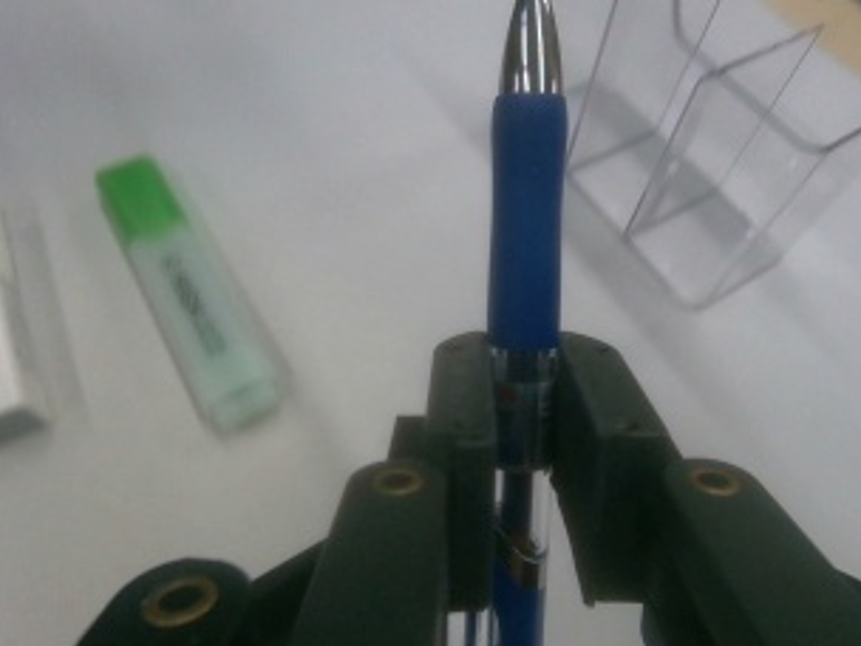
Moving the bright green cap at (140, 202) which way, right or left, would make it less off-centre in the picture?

right

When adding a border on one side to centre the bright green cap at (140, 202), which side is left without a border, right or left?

right

